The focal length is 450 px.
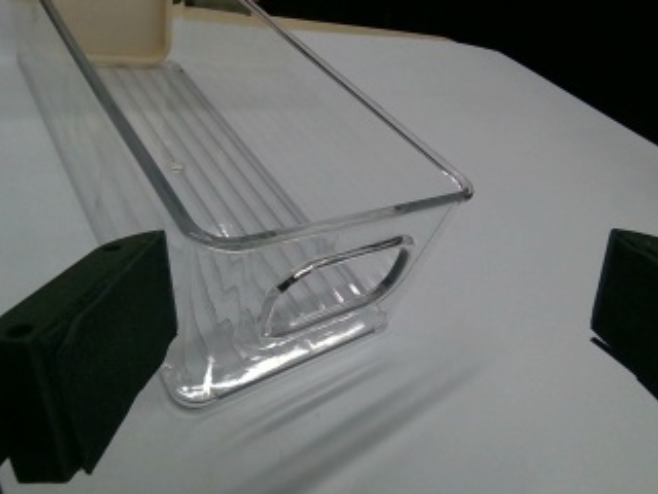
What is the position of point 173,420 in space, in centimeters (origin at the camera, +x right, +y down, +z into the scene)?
(-4.7, 5.3, 13.8)

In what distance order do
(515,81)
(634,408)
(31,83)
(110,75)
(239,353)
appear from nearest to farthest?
(239,353)
(634,408)
(31,83)
(110,75)
(515,81)

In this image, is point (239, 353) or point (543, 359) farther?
point (543, 359)

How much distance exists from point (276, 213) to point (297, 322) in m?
0.09

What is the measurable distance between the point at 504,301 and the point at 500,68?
0.49 metres

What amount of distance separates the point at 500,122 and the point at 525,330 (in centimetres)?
28.5

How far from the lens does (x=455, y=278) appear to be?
0.748 feet

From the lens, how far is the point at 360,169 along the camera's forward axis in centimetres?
19.8

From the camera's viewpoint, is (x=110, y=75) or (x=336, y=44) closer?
(x=110, y=75)

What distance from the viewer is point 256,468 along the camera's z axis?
134mm

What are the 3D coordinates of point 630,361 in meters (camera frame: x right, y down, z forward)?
(0.057, 0.022, 0.081)

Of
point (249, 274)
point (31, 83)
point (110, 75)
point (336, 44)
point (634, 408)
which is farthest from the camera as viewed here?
point (336, 44)

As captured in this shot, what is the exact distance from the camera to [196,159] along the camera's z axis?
0.785 ft

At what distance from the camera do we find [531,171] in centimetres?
36.5

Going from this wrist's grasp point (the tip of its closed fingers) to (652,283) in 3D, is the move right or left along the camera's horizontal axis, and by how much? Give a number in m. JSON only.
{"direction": "right", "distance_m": 0.041}

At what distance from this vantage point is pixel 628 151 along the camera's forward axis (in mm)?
496

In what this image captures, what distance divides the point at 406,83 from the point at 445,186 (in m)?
0.32

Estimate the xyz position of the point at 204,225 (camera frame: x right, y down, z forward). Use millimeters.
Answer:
(-55, -10, 203)

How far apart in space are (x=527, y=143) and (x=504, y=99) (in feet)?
0.36

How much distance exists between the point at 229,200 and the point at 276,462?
0.13 m

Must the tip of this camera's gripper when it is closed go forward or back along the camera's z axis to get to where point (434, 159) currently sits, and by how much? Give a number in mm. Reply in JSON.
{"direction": "forward", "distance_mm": 49}

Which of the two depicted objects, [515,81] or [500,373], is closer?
[500,373]

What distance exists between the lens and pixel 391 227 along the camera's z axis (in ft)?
0.45

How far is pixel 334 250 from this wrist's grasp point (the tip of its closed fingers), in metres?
0.02

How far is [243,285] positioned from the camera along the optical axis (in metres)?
0.12

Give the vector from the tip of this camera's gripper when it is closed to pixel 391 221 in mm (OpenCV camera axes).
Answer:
(2, -10, 22)

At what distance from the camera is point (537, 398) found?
0.18 metres
